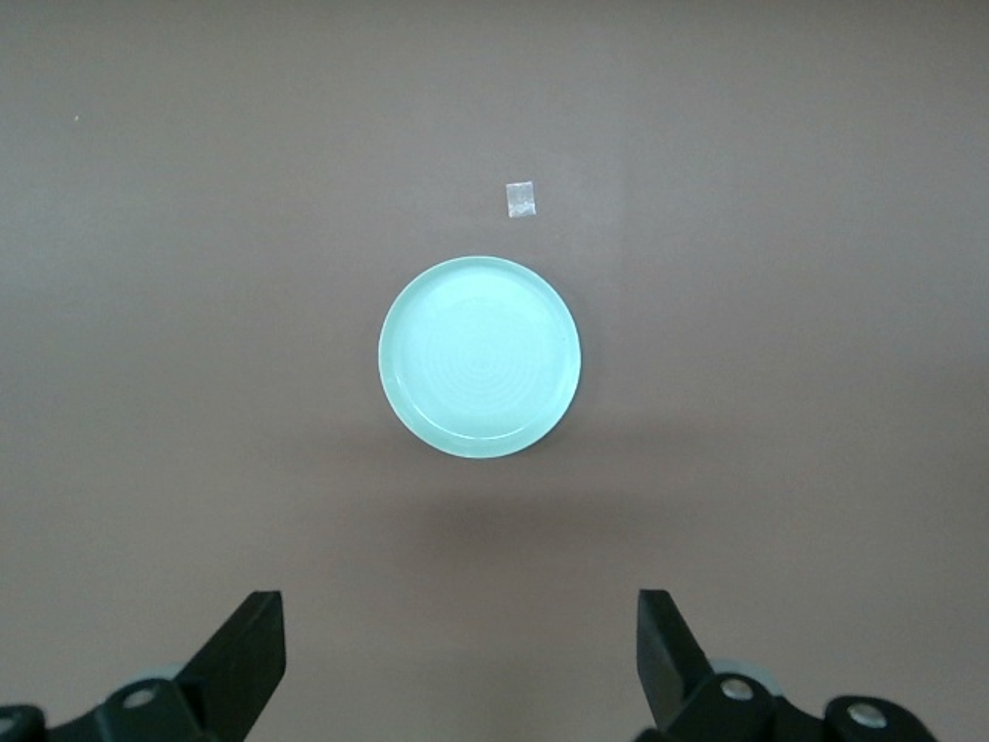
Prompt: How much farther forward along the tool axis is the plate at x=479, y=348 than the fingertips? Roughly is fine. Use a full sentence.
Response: The remaining forward travel before the fingers are even with the plate at x=479, y=348 is 40 centimeters.

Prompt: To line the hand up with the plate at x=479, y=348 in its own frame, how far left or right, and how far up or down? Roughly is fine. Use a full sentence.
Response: In gripper coordinates, pointing the fingers straight at the plate at x=479, y=348 calls for a shift of 1 centimeter to the left and 5 centimeters up.

